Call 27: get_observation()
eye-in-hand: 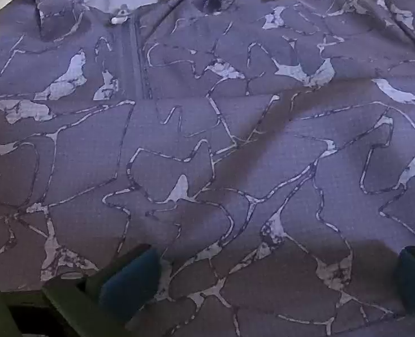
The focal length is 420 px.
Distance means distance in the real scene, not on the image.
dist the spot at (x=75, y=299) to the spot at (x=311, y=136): 11 cm.
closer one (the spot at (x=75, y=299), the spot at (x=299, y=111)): The spot at (x=75, y=299).
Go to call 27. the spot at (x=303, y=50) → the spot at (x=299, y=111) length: 5 cm.
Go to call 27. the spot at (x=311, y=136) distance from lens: 16 cm.
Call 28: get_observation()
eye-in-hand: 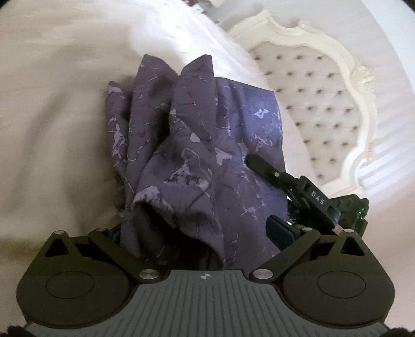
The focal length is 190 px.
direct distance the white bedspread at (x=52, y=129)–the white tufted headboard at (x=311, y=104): 152 cm.
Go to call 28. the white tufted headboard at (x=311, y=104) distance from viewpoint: 122 cm.
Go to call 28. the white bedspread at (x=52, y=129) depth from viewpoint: 10 cm.
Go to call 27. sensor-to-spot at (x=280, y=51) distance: 20 cm.
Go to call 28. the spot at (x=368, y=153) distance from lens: 114 cm.
